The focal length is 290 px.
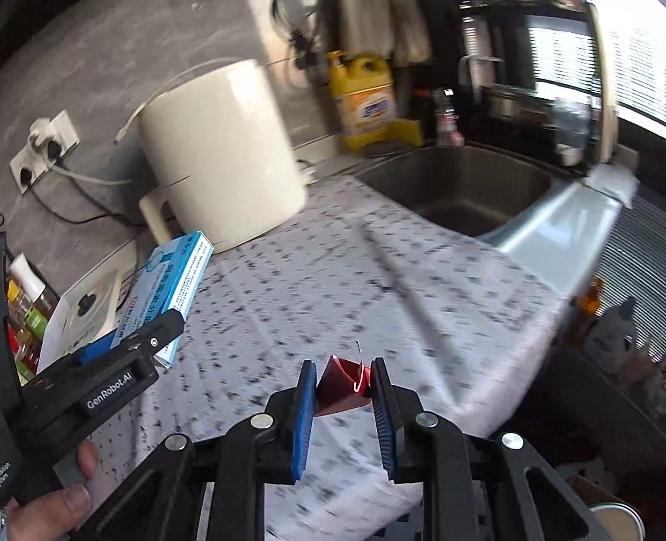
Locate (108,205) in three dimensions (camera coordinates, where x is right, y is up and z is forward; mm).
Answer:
(-467, 145, 454)

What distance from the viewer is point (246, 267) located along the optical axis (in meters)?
0.377

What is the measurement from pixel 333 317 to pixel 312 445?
12.3cm

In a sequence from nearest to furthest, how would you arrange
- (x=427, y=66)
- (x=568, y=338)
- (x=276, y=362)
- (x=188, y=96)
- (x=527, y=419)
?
(x=276, y=362) → (x=188, y=96) → (x=427, y=66) → (x=568, y=338) → (x=527, y=419)

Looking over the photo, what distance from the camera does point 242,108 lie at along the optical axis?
1.043 ft

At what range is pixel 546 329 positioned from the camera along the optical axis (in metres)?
0.200

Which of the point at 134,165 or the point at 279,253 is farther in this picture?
the point at 134,165

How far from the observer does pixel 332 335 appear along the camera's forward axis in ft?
0.834

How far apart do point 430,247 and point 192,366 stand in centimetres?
28.8

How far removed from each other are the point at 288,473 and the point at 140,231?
0.624 meters

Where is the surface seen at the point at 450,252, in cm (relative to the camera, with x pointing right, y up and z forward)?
(12.4, 2.0, 28.8)

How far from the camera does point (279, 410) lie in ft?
0.273

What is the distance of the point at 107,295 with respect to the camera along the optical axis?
0.400m

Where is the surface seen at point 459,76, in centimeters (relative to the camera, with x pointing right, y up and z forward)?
(29.3, 46.9, 52.1)

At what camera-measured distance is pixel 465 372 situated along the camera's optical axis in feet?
0.621

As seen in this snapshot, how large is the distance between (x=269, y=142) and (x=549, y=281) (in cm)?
38.0

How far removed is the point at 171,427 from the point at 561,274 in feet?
1.376

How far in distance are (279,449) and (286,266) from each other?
0.969ft

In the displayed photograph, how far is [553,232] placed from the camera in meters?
0.277

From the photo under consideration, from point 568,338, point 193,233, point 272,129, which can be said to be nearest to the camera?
point 193,233

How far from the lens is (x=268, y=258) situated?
379 mm

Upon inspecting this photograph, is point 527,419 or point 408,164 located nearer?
point 408,164
